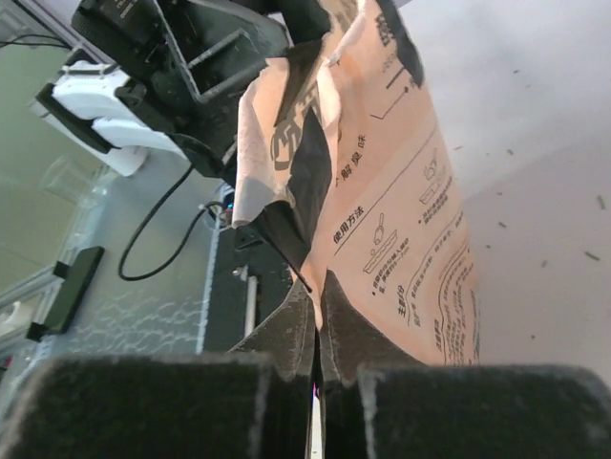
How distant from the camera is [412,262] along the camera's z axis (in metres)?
0.185

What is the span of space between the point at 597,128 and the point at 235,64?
303 millimetres

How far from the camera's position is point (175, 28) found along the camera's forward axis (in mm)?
265

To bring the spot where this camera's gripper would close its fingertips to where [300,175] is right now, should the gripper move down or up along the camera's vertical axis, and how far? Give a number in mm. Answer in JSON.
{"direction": "up", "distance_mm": 33}

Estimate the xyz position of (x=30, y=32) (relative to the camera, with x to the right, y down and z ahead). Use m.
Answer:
(-0.449, -0.320, 0.684)

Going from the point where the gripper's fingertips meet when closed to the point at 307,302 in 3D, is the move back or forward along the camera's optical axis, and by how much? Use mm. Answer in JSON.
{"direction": "back", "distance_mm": 40}

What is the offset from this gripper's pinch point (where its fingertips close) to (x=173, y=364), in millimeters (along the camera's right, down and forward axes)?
(-16, -6, -115)

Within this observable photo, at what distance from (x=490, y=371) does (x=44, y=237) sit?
3.510 ft

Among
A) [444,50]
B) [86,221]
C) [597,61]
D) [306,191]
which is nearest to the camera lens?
[306,191]

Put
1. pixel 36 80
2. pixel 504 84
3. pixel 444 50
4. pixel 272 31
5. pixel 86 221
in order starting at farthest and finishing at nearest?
pixel 86 221 → pixel 36 80 → pixel 444 50 → pixel 504 84 → pixel 272 31

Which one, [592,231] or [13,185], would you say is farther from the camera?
[13,185]

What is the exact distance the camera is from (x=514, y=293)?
12.10 inches

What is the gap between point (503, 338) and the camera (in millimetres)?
295

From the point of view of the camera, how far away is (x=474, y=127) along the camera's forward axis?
16.31 inches

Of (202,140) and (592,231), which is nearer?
(592,231)

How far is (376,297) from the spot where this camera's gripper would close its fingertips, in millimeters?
27

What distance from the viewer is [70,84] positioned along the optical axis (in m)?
0.518

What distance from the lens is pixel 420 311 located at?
0.189m

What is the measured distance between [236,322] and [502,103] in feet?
1.188

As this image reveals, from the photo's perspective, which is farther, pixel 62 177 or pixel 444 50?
pixel 62 177

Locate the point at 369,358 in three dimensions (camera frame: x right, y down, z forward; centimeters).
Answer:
(1.2, 2.3, 7.4)

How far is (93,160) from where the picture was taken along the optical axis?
902mm

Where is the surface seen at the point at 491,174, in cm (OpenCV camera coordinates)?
(17.2, -5.1, 37.3)

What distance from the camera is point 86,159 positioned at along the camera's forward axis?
2.910ft

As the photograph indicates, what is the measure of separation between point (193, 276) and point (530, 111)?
0.435 m

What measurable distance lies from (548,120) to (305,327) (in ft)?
1.239

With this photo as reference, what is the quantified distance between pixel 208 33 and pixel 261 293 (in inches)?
11.09
